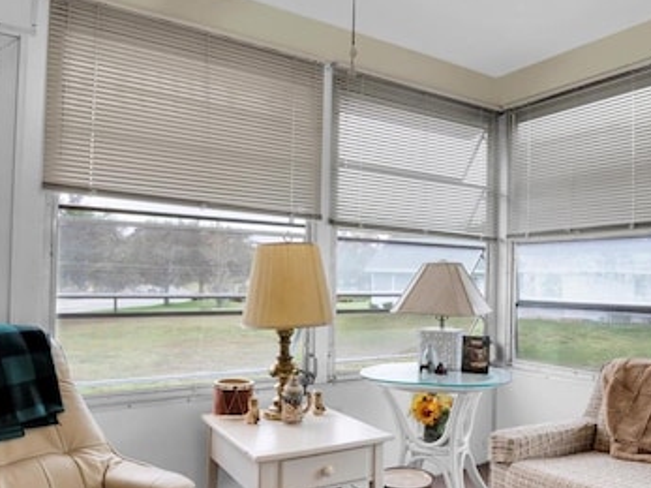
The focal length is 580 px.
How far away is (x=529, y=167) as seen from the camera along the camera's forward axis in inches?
151

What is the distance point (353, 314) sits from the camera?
3467 mm

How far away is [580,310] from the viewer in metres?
3.50

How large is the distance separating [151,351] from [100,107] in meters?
1.15

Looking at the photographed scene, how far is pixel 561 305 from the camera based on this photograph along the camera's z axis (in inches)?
142

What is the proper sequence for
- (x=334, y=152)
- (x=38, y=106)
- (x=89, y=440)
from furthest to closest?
1. (x=334, y=152)
2. (x=38, y=106)
3. (x=89, y=440)

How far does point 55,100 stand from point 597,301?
3.08 meters

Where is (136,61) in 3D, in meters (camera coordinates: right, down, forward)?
(-0.87, -0.85, 2.80)

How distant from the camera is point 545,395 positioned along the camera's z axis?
3.54 meters

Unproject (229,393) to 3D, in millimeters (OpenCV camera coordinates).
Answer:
(-433, 688, 2679)

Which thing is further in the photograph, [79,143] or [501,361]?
[501,361]

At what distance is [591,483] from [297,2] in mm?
2653

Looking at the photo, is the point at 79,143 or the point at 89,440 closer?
the point at 89,440

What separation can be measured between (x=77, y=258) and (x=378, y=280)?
1707mm

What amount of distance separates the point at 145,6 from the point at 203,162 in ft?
2.47

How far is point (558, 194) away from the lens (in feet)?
11.9

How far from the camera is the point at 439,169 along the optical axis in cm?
380

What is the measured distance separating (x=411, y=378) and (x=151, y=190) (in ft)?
5.00

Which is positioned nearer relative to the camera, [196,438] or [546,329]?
[196,438]

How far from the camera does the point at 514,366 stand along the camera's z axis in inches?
149

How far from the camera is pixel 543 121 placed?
12.4 feet

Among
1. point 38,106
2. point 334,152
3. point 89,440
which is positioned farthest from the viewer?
point 334,152

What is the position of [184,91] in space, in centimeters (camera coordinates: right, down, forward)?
(-67, -74, 291)
